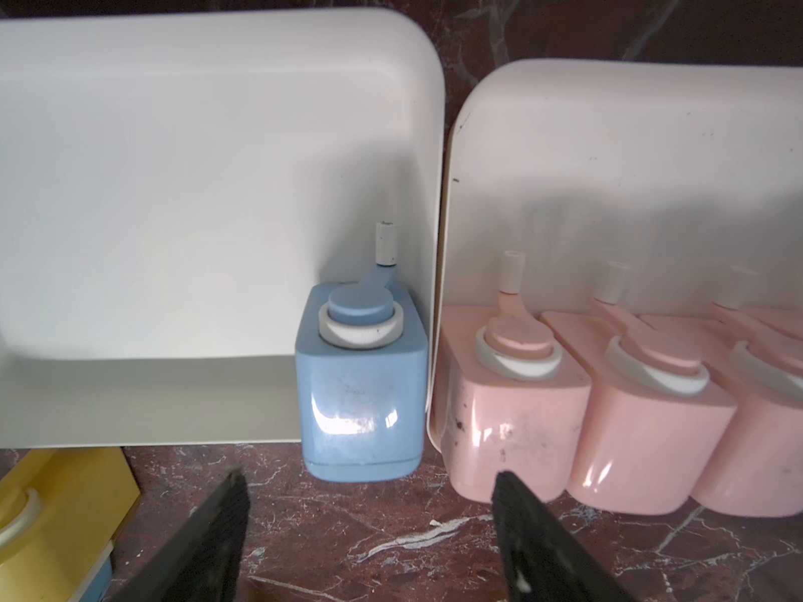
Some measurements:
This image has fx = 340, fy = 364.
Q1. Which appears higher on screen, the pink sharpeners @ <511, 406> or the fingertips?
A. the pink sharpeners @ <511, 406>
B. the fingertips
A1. A. the pink sharpeners @ <511, 406>

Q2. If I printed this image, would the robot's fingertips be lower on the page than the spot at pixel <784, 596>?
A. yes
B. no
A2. B. no

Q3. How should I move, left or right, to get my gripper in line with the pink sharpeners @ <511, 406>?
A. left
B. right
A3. B. right

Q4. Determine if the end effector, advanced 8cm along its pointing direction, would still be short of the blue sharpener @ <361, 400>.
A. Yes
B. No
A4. B. No

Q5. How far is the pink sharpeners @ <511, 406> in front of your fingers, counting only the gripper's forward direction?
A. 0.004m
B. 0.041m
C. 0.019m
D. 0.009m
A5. B. 0.041m

